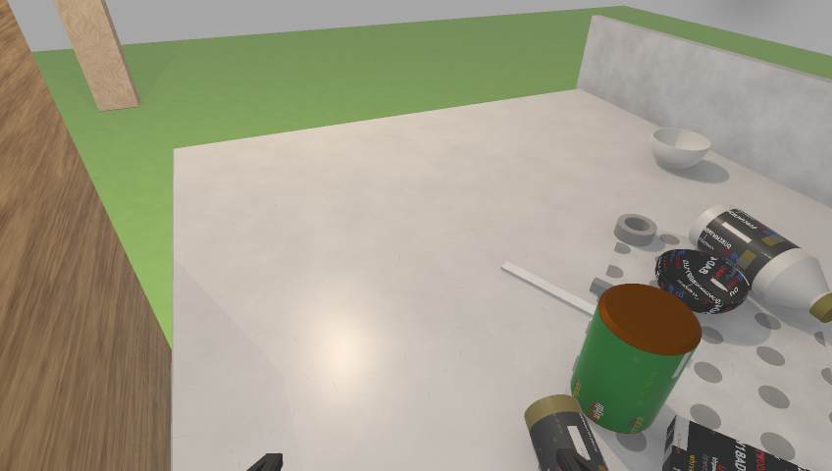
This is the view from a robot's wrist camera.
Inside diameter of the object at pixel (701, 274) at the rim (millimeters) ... 89
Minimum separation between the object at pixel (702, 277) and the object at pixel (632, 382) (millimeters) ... 108
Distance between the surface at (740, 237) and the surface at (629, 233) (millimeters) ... 118
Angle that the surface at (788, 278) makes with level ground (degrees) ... 61
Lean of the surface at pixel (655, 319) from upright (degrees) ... 90
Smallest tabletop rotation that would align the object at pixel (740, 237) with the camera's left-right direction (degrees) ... 74
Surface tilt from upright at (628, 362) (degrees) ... 0
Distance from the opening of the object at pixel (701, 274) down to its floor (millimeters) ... 31
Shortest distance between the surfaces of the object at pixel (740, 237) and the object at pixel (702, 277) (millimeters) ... 8
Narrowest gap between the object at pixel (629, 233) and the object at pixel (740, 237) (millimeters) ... 36
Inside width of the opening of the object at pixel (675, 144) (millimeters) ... 86
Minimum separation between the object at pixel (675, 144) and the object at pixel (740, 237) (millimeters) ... 180
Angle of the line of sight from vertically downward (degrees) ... 54
